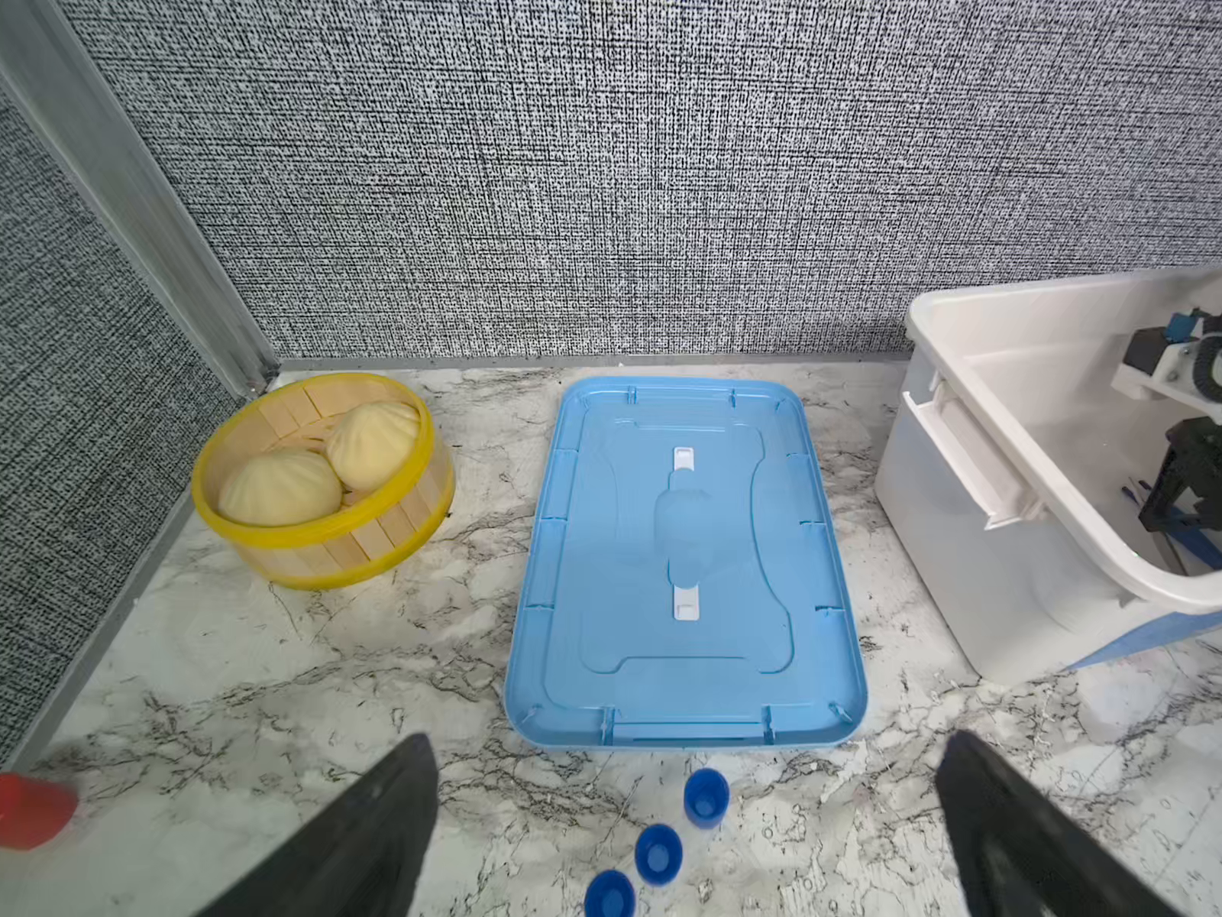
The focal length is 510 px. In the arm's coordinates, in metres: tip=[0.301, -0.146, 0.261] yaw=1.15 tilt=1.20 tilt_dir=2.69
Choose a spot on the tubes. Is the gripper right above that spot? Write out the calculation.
Tubes: pixel (658, 855)
Going straight down, the gripper lands at: (662, 854)
Gap right in the image ≈ -0.001 m
Gap up in the image ≈ 0.000 m
Image right, in the arm's axes = (cos(yaw), sin(yaw)) = (cos(1.15), sin(1.15)) = (0.408, 0.913)
Image up, in the arm's axes = (-sin(yaw), cos(yaw)) = (-0.913, 0.408)
Move = gap right * image right + gap up * image up = -0.001 * (0.408, 0.913) + 0.000 * (-0.913, 0.408) = (0.000, -0.001) m
New position = tip + move = (0.301, -0.146) + (0.000, -0.001) = (0.301, -0.147) m
Distance to move = sqrt(0.000^2 + (-0.001)^2) = 0.001 m
Lined up (within 0.02 m)? 0.001 < 0.02, so yes
